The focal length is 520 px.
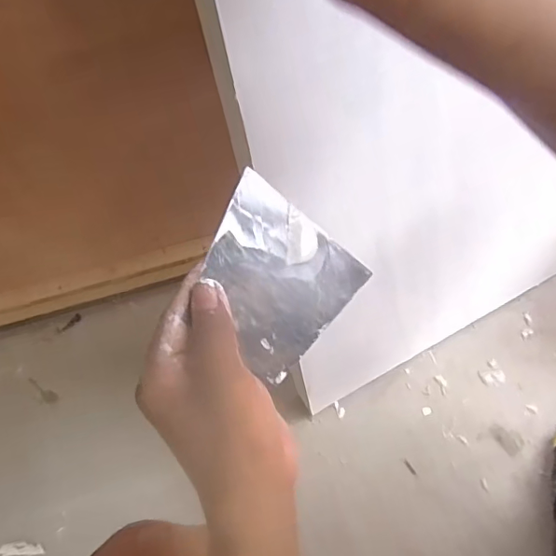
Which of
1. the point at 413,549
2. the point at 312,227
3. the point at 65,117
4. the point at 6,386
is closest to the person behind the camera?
the point at 312,227

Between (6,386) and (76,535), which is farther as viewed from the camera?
(6,386)

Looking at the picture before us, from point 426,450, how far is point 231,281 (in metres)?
0.618

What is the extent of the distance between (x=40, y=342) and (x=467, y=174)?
750 millimetres

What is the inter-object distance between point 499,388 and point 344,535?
1.119ft

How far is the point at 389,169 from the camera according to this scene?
0.538 metres

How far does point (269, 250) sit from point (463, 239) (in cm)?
50.2

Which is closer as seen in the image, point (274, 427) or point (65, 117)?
point (274, 427)

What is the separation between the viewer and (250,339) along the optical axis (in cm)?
31.6

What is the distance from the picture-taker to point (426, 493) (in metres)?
0.779

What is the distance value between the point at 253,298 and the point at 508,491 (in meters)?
0.663

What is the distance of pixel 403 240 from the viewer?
65.1 centimetres

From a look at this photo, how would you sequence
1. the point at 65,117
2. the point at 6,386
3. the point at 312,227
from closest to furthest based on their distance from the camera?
the point at 312,227 → the point at 65,117 → the point at 6,386

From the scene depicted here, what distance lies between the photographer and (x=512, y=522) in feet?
2.493

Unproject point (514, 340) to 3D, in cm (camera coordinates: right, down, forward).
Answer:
(40.5, 10.8, 89.2)

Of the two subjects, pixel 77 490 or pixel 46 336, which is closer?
pixel 77 490

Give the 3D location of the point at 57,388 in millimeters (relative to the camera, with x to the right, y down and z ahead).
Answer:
(-377, 189, 889)

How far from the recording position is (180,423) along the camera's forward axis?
10.50 inches

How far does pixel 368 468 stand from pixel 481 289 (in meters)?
0.345

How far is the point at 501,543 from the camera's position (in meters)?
0.745

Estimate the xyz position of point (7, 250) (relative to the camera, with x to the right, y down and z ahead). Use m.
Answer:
(-0.429, -0.044, 0.828)

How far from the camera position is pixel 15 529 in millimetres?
772

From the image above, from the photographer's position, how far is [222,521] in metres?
0.255
